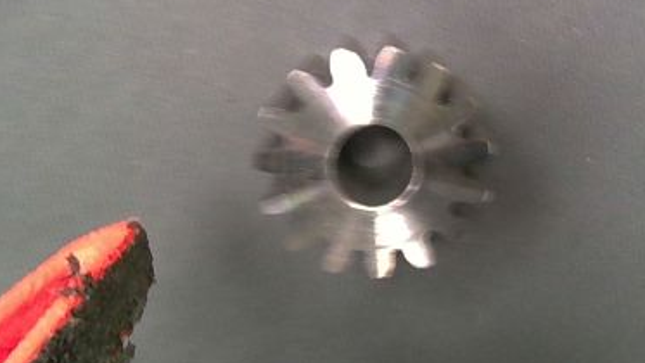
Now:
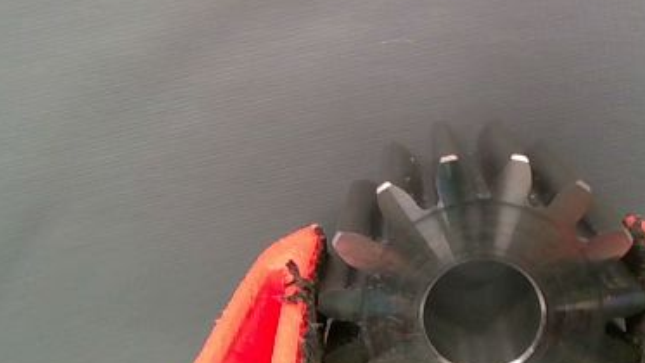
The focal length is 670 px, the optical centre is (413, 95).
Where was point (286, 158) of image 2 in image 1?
[87, 97]
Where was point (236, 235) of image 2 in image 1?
[49, 168]
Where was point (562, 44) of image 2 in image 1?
out of view
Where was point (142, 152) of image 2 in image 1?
out of view
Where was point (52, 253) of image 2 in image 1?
out of view
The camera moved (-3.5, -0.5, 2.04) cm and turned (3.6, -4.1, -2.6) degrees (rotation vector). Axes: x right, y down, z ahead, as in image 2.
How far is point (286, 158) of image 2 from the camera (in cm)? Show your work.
Same point in image 1: (87, 97)
Lens distortion: small
With the camera's turn undone = (87, 97) rotated by (-3.6, 4.1, 2.6) degrees = (143, 125)
Disparity in x = 143 − 286 = -143 px
Pixels from centre = 143 − 413 = -270 px
Depth = (focal length × move right − pixels from centre × move ahead) ÷ disparity = (670 × (-3.5) − (-270) × 2.04) ÷ (-143) = (-2345 − (-550.8)) ÷ (-143) = -1794.2 ÷ (-143) = 12.5 cm
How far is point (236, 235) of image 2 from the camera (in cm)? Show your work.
Same point in image 1: (49, 168)
Lens distortion: small
With the camera's turn undone = (49, 168) rotated by (-3.6, 4.1, 2.6) degrees = (103, 192)
Disparity in x = 103 − 236 = -133 px
Pixels from centre = 103 − 413 = -310 px
Depth = (focal length × move right − pixels from centre × move ahead) ÷ disparity = (670 × (-3.5) − (-310) × 2.04) ÷ (-133) = (-2345 − (-632.4)) ÷ (-133) = -1712.6 ÷ (-133) = 12.9 cm
